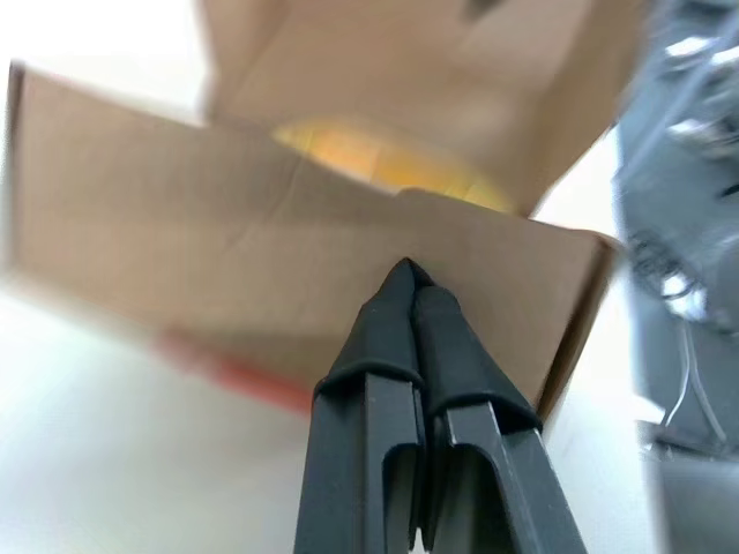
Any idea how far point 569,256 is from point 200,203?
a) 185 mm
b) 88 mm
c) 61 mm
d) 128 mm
b
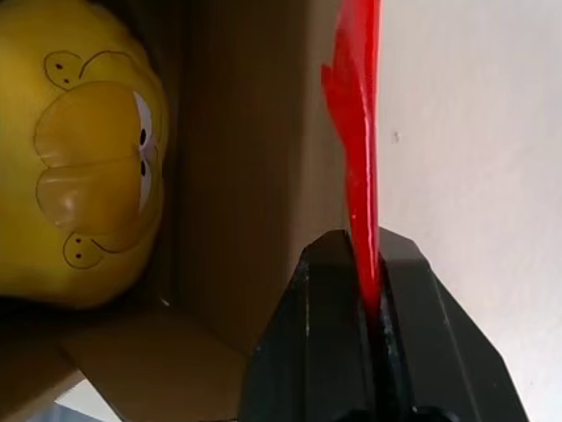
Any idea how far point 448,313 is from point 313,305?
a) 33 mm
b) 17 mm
b
